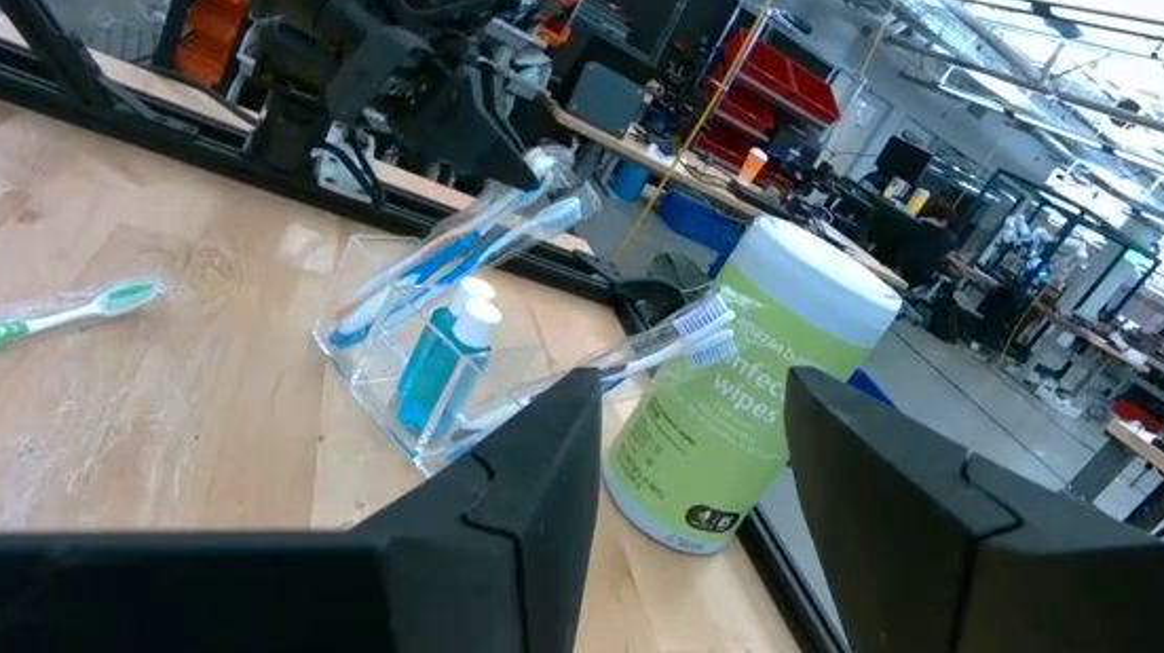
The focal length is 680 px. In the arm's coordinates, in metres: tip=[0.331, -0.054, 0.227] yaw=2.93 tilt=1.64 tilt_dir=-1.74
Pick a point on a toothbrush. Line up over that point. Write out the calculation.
Toothbrush: at (127, 294)
Where the gripper would land: below the image
Offset right in the image ≈ -0.227 m
Offset up in the image ≈ 0.259 m
Image right, in the arm's axes = (cos(yaw), sin(yaw)) = (cos(2.93), sin(2.93)) = (-0.978, 0.210)
Image up, in the arm's axes = (-sin(yaw), cos(yaw)) = (-0.210, -0.978)
Move = offset right × image right + offset up × image up = -0.227 × (-0.978, 0.210) + 0.259 × (-0.210, -0.978) = (0.168, -0.301) m
Target = tip + move = (0.331, -0.054) + (0.168, -0.301) = (0.499, -0.355) m
Distance to move = √(0.168² + (-0.301)²) = 0.345 m
Lined up before the move (within 0.02 m)? 0.345 ≥ 0.02, so no
